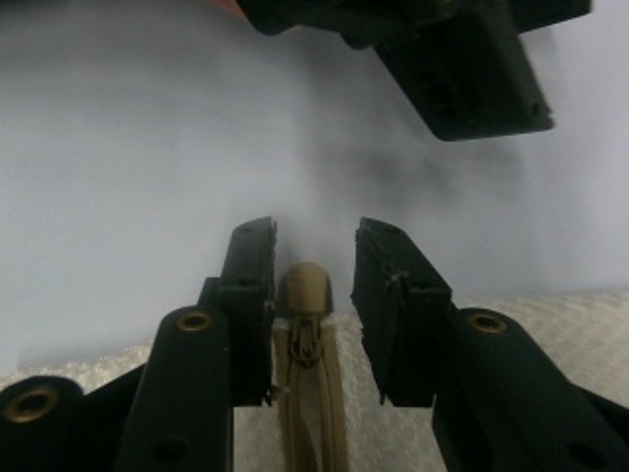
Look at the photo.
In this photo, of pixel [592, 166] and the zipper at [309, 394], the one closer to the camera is the zipper at [309, 394].
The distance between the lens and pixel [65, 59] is 126mm.
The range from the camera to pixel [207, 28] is 133mm.
